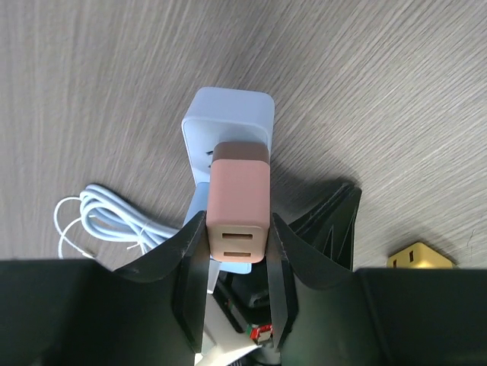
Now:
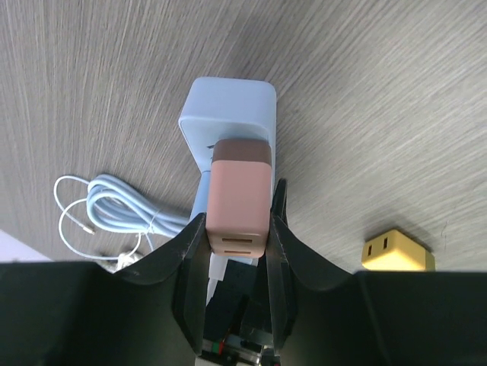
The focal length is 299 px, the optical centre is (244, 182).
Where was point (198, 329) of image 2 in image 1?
on the gripper
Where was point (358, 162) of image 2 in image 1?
[383, 173]
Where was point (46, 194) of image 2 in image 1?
[48, 220]
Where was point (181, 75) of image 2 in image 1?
hidden
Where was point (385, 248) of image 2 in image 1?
[411, 261]
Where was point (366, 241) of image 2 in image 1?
[390, 255]
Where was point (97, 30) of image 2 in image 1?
[126, 50]
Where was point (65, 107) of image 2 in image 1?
[83, 127]
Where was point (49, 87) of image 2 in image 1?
[68, 107]
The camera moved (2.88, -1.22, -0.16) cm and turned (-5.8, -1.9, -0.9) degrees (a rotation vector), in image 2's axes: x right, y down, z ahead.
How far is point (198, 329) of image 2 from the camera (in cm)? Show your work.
Match in image 1: it moves with the camera, so can't triangulate
Depth ≈ 9.5 cm
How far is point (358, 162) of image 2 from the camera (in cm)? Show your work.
Match in image 1: (383, 173)
Lens distortion: small
Without the rotation = (383, 173) rotated by (5.8, 1.9, 0.9) degrees = (397, 144)
Shift in x = 397 - 358 = 39 px
Pixels from centre = 397 - 244 = 153 px
Depth = (focal length · move right - pixels from centre · move ahead) / shift = (299 · 2.88 - 153 · (-0.16)) / 39 = (861.12 - (-24.48)) / 39 = 885.6 / 39 = 22.7 cm
